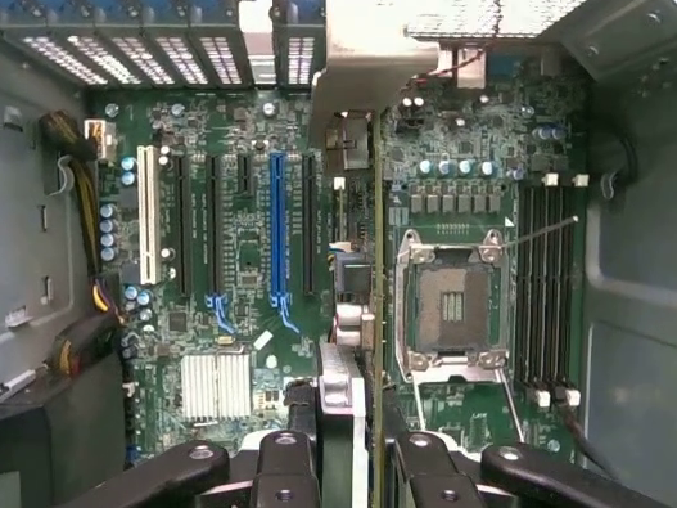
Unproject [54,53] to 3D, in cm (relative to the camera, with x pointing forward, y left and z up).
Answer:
(24.0, 14.0, 9.9)

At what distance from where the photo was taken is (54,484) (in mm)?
220

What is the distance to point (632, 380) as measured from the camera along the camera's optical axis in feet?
1.012

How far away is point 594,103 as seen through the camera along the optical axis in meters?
0.336

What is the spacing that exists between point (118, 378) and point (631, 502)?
0.932ft

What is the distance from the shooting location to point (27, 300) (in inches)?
9.64

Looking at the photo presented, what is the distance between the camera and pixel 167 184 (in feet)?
1.050

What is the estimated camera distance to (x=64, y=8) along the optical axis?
20.2 centimetres

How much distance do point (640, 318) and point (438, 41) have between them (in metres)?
0.200

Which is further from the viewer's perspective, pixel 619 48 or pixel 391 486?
pixel 619 48

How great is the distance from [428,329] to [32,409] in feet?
0.765

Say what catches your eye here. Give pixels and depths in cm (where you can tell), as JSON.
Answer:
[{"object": "gpu", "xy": [346, 359]}, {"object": "motherboard", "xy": [239, 256], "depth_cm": 32.9}]

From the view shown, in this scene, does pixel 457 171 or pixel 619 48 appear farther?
pixel 457 171

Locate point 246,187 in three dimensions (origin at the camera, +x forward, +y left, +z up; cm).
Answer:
(32.0, 5.9, 4.3)

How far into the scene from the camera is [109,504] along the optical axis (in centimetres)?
8.0

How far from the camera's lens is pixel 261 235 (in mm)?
329

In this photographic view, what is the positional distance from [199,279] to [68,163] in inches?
4.13

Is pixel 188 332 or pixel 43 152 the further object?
pixel 188 332
